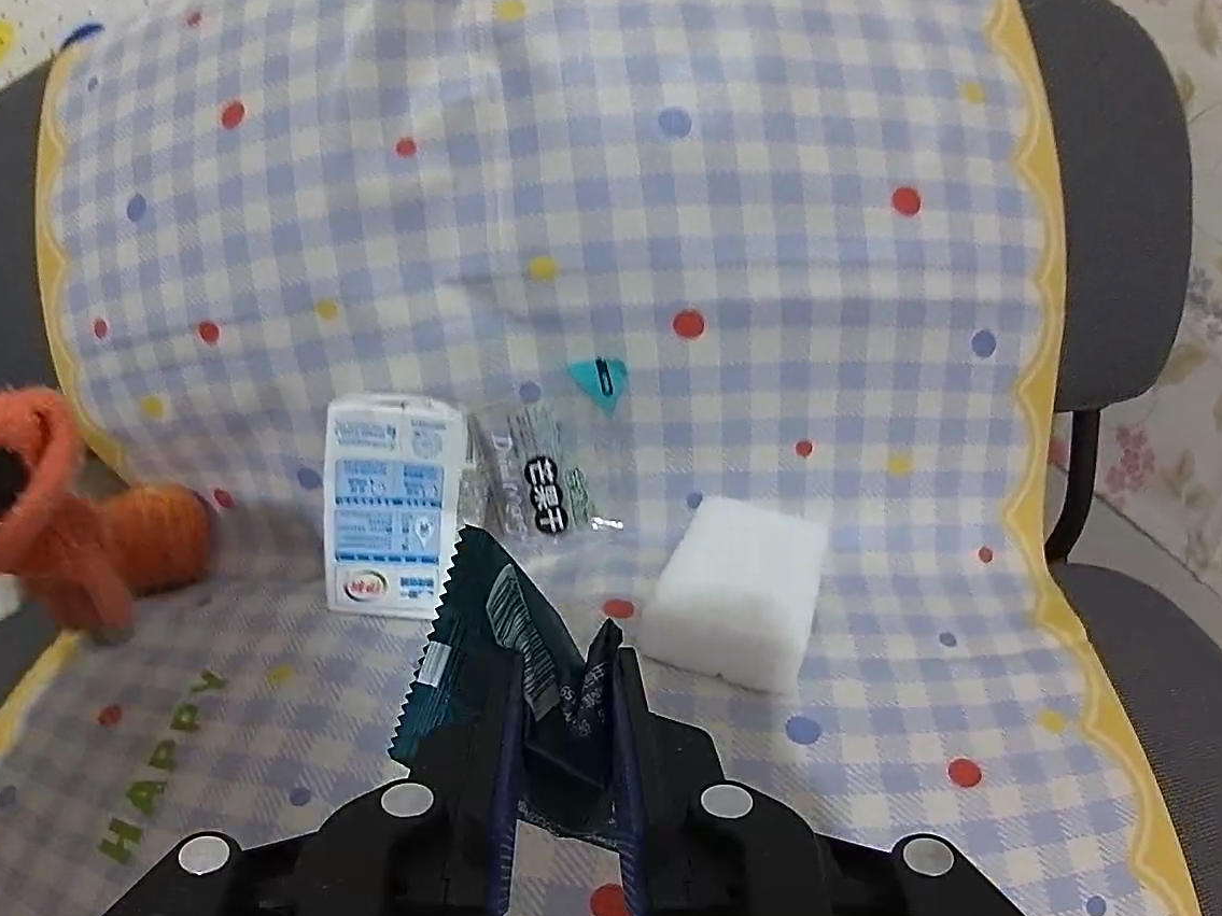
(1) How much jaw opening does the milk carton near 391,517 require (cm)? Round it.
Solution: approx. 7 cm
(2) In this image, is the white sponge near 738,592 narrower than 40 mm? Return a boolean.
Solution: false
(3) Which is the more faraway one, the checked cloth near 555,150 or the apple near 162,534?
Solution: the apple
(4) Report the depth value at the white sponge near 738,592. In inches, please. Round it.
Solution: approx. 11 in
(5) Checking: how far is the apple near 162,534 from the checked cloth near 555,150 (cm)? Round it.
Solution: approx. 30 cm
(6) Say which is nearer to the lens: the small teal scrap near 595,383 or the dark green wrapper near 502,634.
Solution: the dark green wrapper
